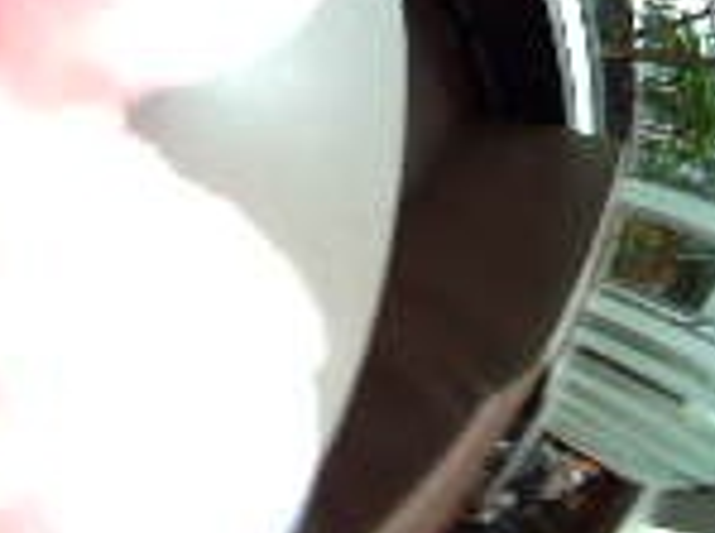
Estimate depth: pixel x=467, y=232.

86 centimetres

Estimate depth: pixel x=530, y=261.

76 centimetres

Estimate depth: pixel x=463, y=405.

64 centimetres

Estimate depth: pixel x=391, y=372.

73 centimetres

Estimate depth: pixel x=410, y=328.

77 centimetres

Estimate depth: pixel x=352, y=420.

69 centimetres

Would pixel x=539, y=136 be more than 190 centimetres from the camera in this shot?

No

